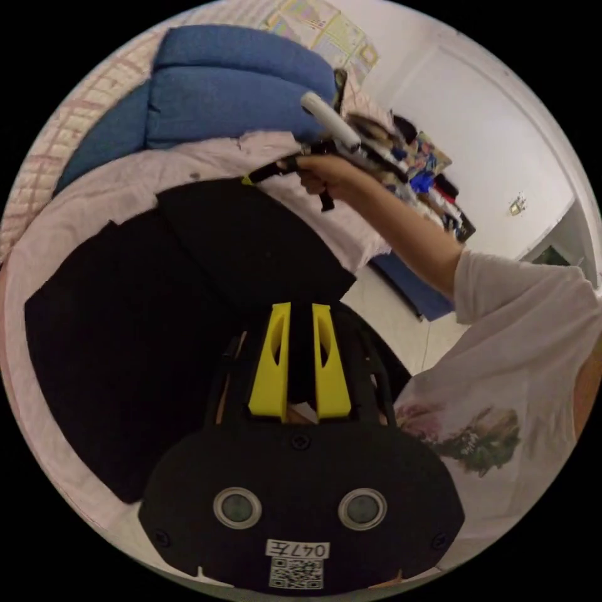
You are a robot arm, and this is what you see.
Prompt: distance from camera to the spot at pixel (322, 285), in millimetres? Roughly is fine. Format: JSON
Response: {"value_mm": 405}

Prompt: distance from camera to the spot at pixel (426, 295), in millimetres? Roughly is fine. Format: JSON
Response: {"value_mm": 1676}

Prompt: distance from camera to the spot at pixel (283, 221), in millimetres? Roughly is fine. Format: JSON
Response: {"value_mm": 438}

